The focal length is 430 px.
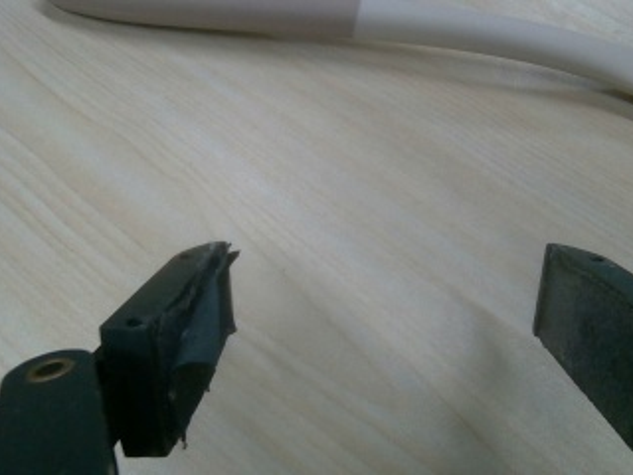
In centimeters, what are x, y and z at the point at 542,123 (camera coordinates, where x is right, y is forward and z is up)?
(7.9, 14.5, 4.0)

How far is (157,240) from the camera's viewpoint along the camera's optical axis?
137 millimetres

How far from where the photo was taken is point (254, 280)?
130 mm

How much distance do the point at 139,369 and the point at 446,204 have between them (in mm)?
103

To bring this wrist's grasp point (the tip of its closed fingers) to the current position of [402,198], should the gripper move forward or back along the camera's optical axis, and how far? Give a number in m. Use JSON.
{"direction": "forward", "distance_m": 0.026}

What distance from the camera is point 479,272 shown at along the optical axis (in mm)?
127

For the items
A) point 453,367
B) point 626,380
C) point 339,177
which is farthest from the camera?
point 339,177

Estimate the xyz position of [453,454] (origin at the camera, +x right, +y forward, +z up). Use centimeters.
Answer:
(3.6, 10.9, -5.6)

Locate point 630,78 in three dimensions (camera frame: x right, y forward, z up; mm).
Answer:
(108, 140, 55)

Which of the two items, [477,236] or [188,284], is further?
[477,236]

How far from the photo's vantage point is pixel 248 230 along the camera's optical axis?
0.136 m

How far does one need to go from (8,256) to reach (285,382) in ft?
0.311

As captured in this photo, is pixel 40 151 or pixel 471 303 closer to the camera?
pixel 471 303

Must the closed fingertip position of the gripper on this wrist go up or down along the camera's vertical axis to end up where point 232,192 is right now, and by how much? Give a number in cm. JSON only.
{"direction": "up", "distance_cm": 2.1}

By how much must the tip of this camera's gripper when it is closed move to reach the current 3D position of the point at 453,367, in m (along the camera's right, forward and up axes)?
(0.022, 0.005, -0.030)

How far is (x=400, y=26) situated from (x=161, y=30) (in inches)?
3.65

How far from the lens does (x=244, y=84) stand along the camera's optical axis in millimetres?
159

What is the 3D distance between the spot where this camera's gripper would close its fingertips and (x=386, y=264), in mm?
19

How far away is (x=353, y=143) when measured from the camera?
0.480 ft

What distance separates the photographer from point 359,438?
0.112 m

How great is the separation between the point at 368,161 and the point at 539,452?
98mm

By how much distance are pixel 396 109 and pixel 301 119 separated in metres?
0.034

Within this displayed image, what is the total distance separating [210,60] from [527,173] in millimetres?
121

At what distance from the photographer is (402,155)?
0.144 m

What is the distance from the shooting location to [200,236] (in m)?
0.136

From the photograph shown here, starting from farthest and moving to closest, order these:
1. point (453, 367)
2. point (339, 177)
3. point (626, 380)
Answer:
point (339, 177)
point (453, 367)
point (626, 380)

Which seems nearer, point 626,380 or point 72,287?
point 626,380
